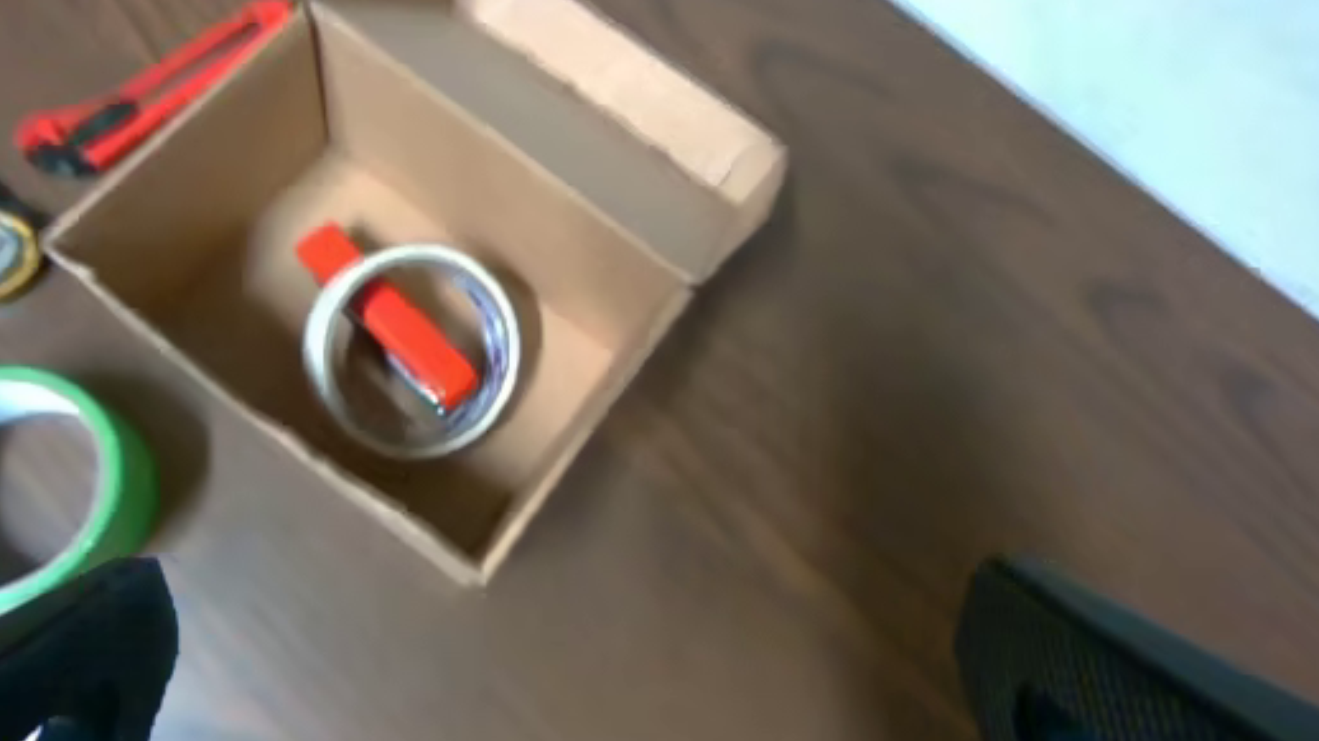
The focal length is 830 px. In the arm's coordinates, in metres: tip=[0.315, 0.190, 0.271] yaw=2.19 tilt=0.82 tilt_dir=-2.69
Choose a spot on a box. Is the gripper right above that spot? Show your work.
Box: pixel (451, 113)
Going straight down, the gripper lands at: (445, 637)
Error right in the image ≈ -0.013 m
Error up in the image ≈ 0.191 m
Image right, in the arm's axes = (cos(yaw), sin(yaw)) = (cos(2.19), sin(2.19)) = (-0.580, 0.814)
Image up, in the arm's axes = (-sin(yaw), cos(yaw)) = (-0.814, -0.580)
Move = error right × image right + error up × image up = -0.013 × (-0.580, 0.814) + 0.191 × (-0.814, -0.580) = (-0.148, -0.121) m
Goal = tip + move = (0.315, 0.190) + (-0.148, -0.121) = (0.167, 0.069) m
Length of the move = √((-0.148)² + (-0.121)²) = 0.191 m
Lined up (within 0.02 m)? 0.191 ≥ 0.02, so no
